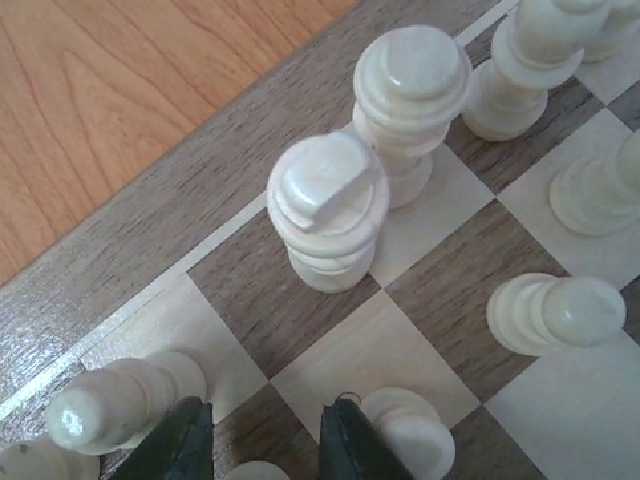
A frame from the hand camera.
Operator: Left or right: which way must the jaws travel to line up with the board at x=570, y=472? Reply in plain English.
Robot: Relative to the end effector, the board falls on the right.
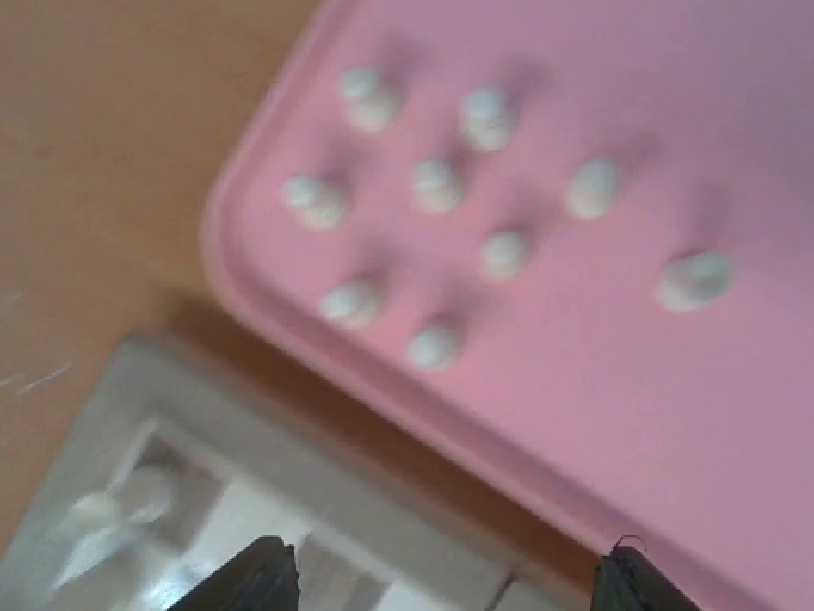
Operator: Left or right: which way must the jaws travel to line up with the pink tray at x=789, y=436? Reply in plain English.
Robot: Relative to the end effector, the pink tray falls on the right.
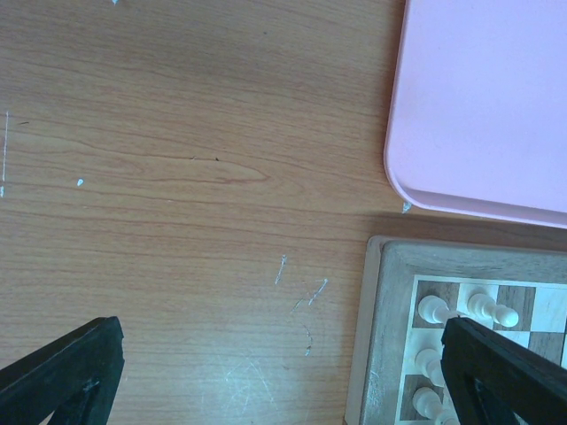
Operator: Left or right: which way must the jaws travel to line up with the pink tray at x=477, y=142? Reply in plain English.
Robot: Relative to the end effector, the pink tray falls on the right.
